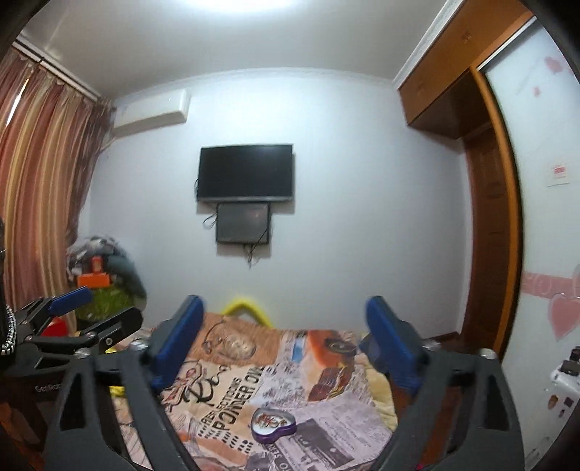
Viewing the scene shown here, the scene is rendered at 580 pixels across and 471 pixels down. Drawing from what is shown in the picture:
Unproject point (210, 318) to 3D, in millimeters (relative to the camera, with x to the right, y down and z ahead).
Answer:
(-314, 346, 903)

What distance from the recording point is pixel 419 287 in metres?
1.637

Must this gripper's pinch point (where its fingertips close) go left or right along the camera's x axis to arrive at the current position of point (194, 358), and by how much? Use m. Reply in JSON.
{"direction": "left", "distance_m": 0.324}

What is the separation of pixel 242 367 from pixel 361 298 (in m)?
1.270

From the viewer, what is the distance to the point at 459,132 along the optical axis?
1467 millimetres

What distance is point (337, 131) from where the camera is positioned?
165.2cm

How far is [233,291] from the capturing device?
5.418ft

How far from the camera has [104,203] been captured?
1669mm

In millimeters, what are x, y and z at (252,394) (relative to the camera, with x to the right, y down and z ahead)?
(-80, 413, 491)

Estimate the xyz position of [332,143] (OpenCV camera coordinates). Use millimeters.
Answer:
(403, -769, 1651)

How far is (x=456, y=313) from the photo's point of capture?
64.58 inches

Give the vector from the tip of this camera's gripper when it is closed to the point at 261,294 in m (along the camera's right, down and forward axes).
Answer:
(-0.157, 0.379, 1.519)

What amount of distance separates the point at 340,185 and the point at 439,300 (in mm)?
1402

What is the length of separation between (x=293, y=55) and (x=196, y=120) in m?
1.033

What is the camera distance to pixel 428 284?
5.372 feet

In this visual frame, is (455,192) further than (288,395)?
Yes

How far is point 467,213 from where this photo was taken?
1.608 meters

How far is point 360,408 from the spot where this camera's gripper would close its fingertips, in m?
0.537

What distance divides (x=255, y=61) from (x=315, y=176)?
4.034 ft

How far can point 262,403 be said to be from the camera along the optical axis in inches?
17.68

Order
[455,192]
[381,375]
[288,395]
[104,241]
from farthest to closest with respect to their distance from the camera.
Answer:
[455,192]
[104,241]
[381,375]
[288,395]

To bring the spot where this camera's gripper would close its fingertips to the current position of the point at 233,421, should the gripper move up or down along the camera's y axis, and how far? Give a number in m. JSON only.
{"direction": "down", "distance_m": 0.386}

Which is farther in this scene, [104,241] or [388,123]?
[388,123]

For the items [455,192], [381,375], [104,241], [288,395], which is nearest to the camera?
[288,395]

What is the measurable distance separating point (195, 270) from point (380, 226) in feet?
4.888

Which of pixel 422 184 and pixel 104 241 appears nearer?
pixel 104 241

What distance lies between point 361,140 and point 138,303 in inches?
94.29
